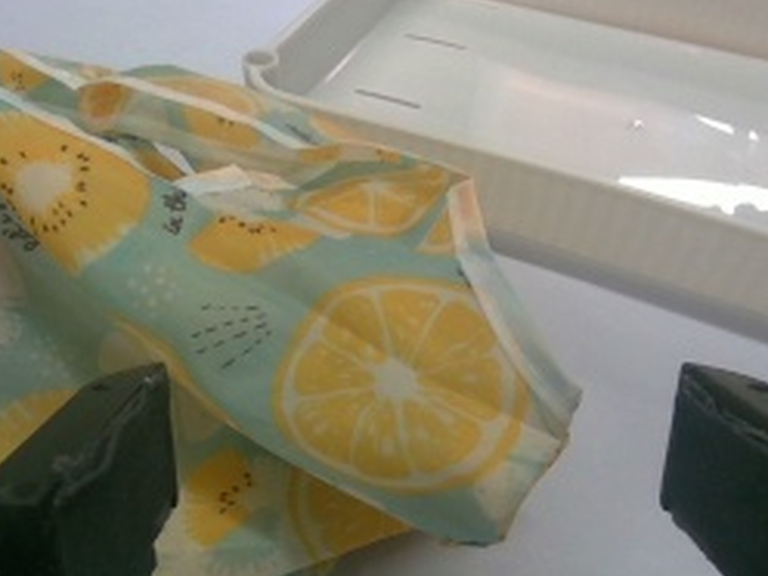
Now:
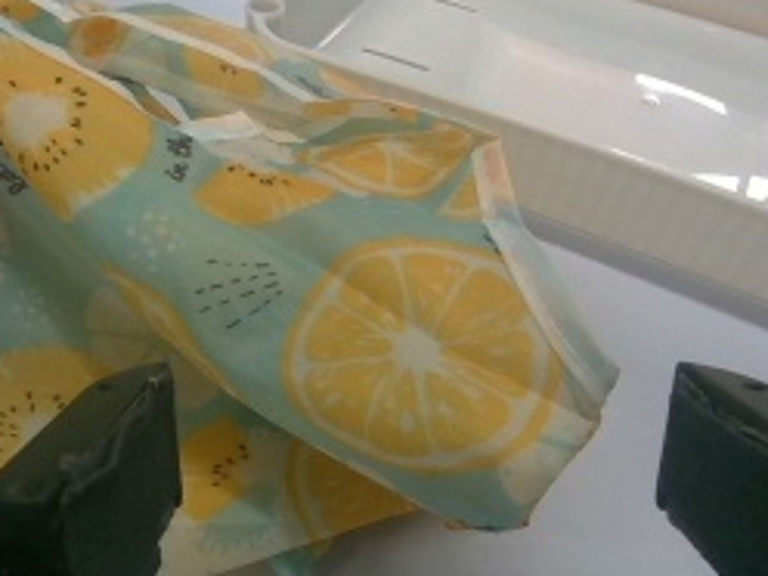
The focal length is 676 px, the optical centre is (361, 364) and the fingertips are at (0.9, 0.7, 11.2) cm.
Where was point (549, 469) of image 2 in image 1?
[520, 485]
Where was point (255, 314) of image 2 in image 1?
[247, 353]
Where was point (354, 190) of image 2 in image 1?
[337, 232]
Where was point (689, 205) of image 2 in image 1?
[671, 225]
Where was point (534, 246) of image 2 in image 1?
[501, 277]
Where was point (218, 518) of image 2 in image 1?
[225, 543]
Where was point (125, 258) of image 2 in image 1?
[128, 307]
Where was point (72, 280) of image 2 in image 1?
[83, 328]
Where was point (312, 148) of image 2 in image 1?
[303, 193]
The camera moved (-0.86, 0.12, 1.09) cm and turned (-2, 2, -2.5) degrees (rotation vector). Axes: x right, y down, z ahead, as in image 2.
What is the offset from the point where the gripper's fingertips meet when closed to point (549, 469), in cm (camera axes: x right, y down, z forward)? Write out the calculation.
In image 1: (520, 485)
Lens distortion: small
With the camera's turn undone = (520, 485) rotated by (2, -2, 2.5) degrees = (490, 466)
Shift in x = 490 - 549 = -59 px
Pixels from centre = 490 - 361 = 129 px
Depth = (focal length * move right - pixels from centre * move ahead) / shift = (676 * (-0.86) - 129 * 1.09) / (-59) = (-581.36 - 140.61) / (-59) = -721.97 / (-59) = 12.2 cm
Right of the camera = (x - centre x) * depth / focal length = (549 - 361) * 12.2 / 676 = 3.4 cm
Down from the camera = (y - centre y) * depth / focal length = (469 - 364) * 12.2 / 676 = 1.9 cm
Offset = (right, down, depth) - fingertips = (3.4, 1.9, 12.2) - (0.9, 0.7, 11.2) = (2.5, 1.2, 1.0) cm
Between the fingers? maybe
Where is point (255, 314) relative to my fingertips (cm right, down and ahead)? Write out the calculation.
In image 1: (247, 353)
Lens distortion: small
With the camera's turn undone = (247, 353) rotated by (2, -2, 2.5) degrees = (224, 324)
Shift in x = 224 - 255 = -31 px
Pixels from centre = 224 - 361 = -137 px
Depth = (focal length * move right - pixels from centre * move ahead) / shift = (676 * (-0.86) - (-137) * 1.09) / (-31) = (-581.36 - (-149.33)) / (-31) = -432.03 / (-31) = 13.9 cm
Right of the camera = (x - centre x) * depth / focal length = (255 - 361) * 13.9 / 676 = -2.2 cm
Down from the camera = (y - centre y) * depth / focal length = (314 - 364) * 13.9 / 676 = -1.0 cm
Offset = (right, down, depth) - fingertips = (-2.2, -1.0, 13.9) - (0.9, 0.7, 11.2) = (-3.1, -1.7, 2.7) cm
Between the fingers? no
